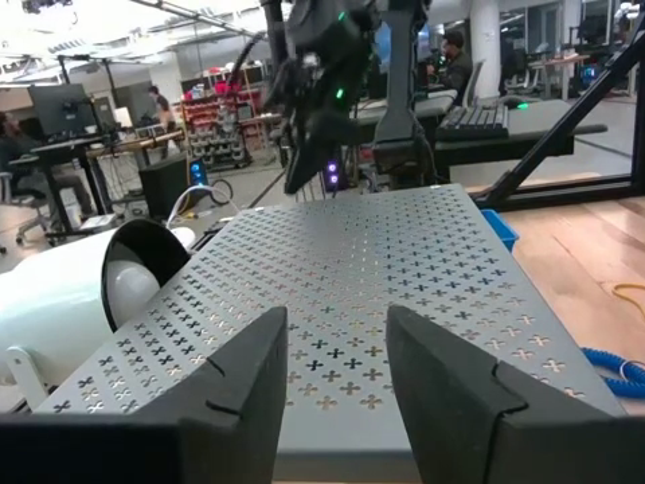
The point at 405,125 and the point at 97,120 differ in depth, and the closer of them is the point at 405,125.
Relative to the camera, the point at 327,63 sits at a depth of fifty centimetres.
From the camera's viewpoint, the closer of the point at 129,26 and the point at 354,23 is the point at 354,23.
In this image, the depth of the point at 204,54 is roughly four hundred sixty-seven centimetres.
Relative to the camera, the point at 324,55 sits at a depth of forty-nine centimetres.
